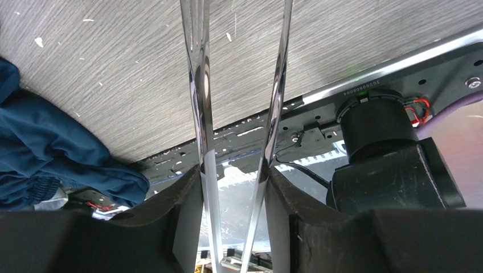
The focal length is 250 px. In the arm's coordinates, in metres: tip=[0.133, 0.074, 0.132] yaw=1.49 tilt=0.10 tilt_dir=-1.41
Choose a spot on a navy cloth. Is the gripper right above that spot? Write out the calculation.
Navy cloth: at (52, 153)
Spot straight below the gripper: (248, 51)
Gap right in the image: about -0.273 m
Gap up in the image: about -0.158 m
Image right, in the arm's axes = (cos(yaw), sin(yaw)) = (cos(1.49), sin(1.49)) = (0.081, 0.997)
Image up, in the arm's axes = (-sin(yaw), cos(yaw)) = (-0.997, 0.081)
Move = gap right * image right + gap up * image up = -0.273 * (0.081, 0.997) + (-0.158) * (-0.997, 0.081) = (0.135, -0.285) m
New position = tip + move = (0.133, 0.074) + (0.135, -0.285) = (0.268, -0.211) m
Distance to move = sqrt(0.135^2 + (-0.285)^2) = 0.315 m
Lined up (within 0.02 m)? 0.315 >= 0.02, so no
